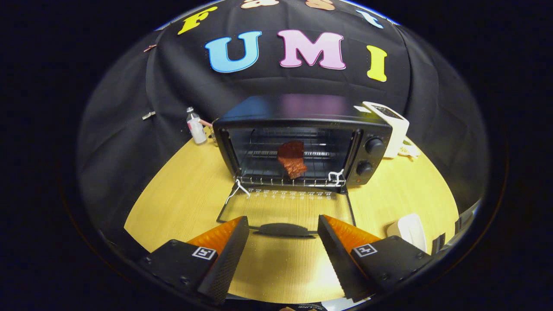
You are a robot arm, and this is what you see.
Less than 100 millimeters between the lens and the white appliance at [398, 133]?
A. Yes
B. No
B.
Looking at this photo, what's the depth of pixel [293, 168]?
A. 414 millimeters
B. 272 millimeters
B.
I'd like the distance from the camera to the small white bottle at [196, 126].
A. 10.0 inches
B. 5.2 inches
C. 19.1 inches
C.
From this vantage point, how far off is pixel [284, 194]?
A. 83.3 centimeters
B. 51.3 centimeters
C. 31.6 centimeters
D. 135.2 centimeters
C.
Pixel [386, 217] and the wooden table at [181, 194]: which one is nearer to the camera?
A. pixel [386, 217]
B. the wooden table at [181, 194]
A.
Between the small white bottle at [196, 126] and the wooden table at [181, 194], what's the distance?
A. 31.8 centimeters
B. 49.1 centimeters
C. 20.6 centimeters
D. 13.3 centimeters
A.
